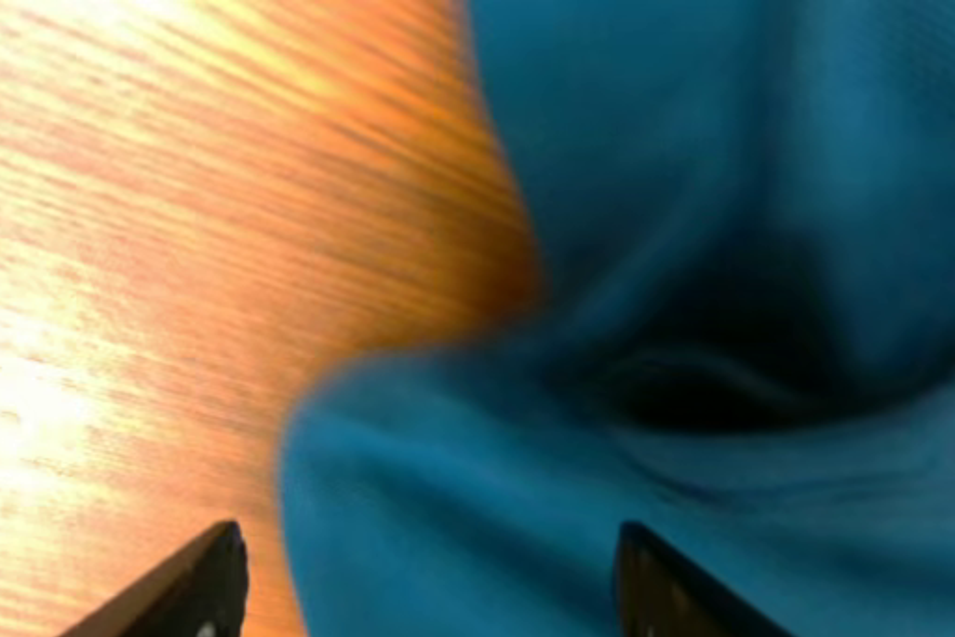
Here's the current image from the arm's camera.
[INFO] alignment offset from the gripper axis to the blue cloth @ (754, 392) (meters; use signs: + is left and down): (-0.07, 0.00)
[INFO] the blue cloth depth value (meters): 0.13
